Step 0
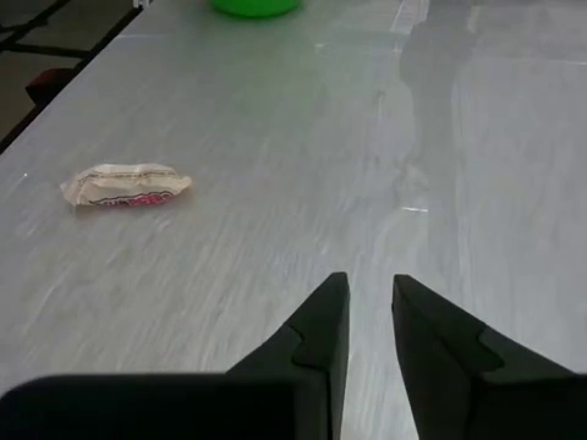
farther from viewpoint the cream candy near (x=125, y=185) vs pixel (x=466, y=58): pixel (x=466, y=58)
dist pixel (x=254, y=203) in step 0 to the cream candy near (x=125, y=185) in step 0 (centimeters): 8.3
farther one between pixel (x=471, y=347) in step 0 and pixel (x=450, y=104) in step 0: pixel (x=450, y=104) in step 0
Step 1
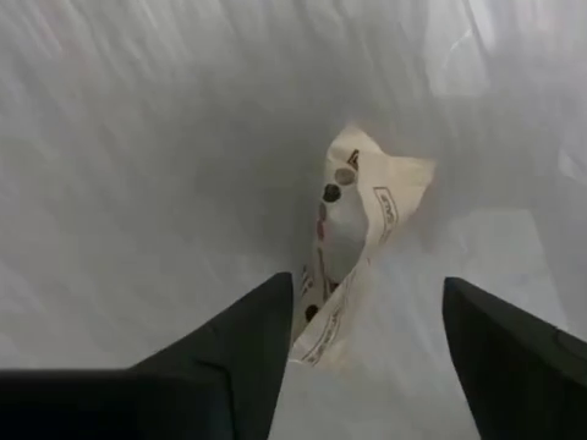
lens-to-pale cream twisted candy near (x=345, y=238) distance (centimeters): 9.6
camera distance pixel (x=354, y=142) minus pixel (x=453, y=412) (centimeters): -4.8
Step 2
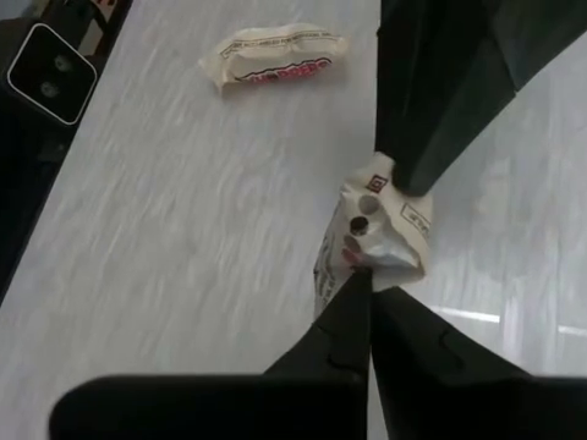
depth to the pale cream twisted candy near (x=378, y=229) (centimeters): 8.9
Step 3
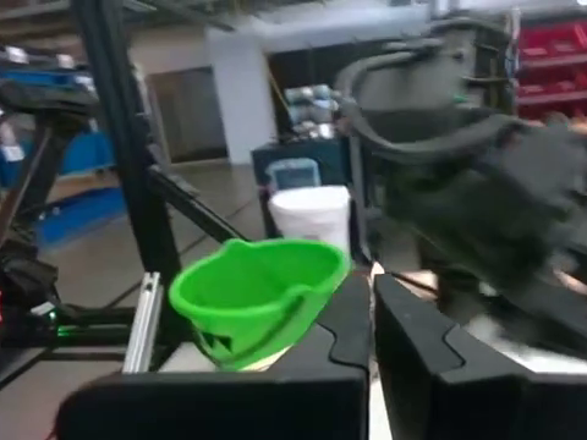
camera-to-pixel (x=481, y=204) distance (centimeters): 21.9
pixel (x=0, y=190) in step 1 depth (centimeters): 13.1
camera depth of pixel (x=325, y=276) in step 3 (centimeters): 40.9
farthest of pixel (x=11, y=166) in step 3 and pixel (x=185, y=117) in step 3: pixel (x=185, y=117) in step 3
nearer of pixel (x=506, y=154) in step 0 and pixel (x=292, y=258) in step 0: pixel (x=292, y=258) in step 0
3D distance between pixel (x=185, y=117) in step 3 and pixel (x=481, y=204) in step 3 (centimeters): 472.9
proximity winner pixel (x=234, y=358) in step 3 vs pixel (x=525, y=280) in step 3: pixel (x=525, y=280) in step 3
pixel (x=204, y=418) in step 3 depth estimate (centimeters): 3.7
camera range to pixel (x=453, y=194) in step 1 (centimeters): 10.8
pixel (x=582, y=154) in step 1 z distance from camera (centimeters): 9.7
